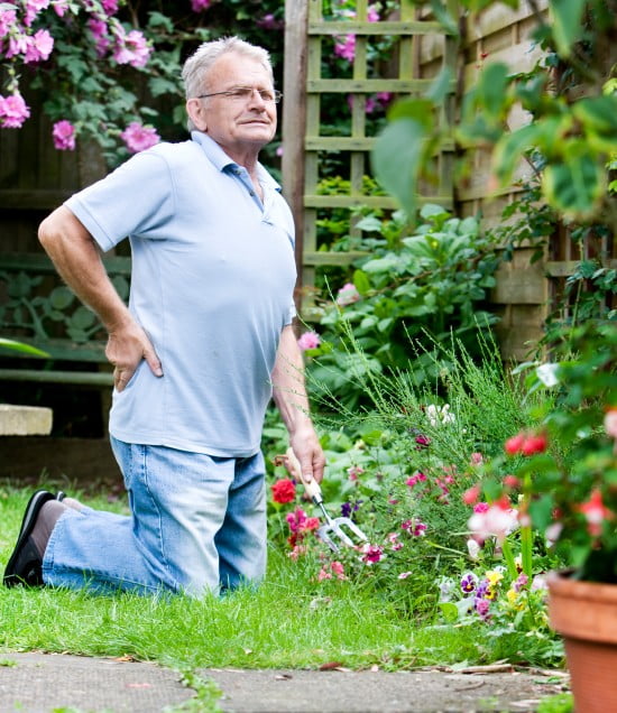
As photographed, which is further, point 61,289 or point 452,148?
point 61,289

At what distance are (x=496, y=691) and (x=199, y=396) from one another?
7.39 ft

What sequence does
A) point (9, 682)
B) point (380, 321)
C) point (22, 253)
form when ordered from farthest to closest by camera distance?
point (22, 253) > point (380, 321) > point (9, 682)

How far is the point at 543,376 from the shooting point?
142 inches

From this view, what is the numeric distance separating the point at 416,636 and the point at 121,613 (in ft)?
2.69

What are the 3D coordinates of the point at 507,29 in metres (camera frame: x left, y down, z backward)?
(-0.77, -1.27, -8.54)

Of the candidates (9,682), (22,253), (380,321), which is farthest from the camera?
(22,253)

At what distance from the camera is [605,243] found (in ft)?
22.1

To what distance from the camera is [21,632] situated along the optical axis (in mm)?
4997

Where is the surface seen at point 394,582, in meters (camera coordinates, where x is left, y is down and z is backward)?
(-0.22, 0.59, -5.75)

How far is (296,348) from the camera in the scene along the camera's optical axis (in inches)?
262

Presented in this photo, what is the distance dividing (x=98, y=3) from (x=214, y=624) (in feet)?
16.7

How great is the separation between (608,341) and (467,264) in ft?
18.7

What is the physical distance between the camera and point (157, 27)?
11.1 m

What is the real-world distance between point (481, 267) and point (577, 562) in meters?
5.71

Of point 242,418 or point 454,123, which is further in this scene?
point 454,123

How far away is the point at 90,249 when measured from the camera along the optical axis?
19.2 ft

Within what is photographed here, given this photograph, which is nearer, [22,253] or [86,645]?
[86,645]

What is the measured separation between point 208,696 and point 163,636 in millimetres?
963

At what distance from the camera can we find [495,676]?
412 centimetres

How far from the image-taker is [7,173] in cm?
1217

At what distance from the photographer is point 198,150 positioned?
20.1 feet

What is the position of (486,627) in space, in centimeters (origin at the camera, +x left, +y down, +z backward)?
(-37, 57, -461)
